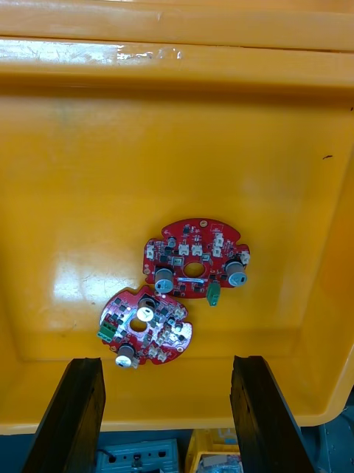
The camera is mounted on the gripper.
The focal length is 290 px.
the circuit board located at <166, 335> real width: 8.4 centimetres
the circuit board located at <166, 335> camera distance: 28.5 centimetres
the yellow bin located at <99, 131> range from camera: 21.1 centimetres
